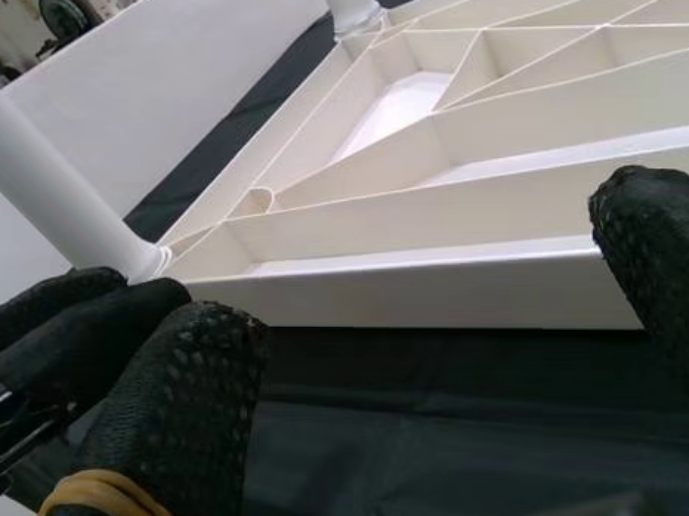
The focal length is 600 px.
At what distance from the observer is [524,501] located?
6.58 inches

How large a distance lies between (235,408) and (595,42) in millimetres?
238

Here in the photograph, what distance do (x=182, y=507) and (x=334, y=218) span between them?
0.20 metres

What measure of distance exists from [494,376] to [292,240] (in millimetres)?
122

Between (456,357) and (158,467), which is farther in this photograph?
(456,357)

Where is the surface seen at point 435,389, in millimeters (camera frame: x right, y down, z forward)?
(33, 47, 215)

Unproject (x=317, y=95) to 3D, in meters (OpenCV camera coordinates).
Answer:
(-0.019, -0.116, 0.428)

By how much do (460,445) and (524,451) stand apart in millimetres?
21

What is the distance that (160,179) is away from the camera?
70.0 centimetres

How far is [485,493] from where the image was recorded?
0.18 metres

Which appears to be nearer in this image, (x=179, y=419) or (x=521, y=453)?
(x=179, y=419)

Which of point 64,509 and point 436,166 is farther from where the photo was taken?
point 436,166

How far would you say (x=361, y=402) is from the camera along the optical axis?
0.23 metres

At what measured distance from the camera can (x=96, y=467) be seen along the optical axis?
2.63 inches

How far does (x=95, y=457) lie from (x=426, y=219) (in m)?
0.18

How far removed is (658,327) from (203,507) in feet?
0.21

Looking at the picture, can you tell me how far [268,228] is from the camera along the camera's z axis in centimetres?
29.1

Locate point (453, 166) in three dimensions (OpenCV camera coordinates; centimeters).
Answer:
(5.3, -4.5, 29.1)

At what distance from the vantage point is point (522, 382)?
0.20 m

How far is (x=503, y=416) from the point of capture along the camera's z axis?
19.3 cm

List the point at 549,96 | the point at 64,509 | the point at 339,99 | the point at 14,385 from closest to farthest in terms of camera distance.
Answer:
the point at 64,509 → the point at 14,385 → the point at 549,96 → the point at 339,99

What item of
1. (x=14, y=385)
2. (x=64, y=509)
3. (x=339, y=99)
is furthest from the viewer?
(x=339, y=99)

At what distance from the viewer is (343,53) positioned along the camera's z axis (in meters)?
0.48
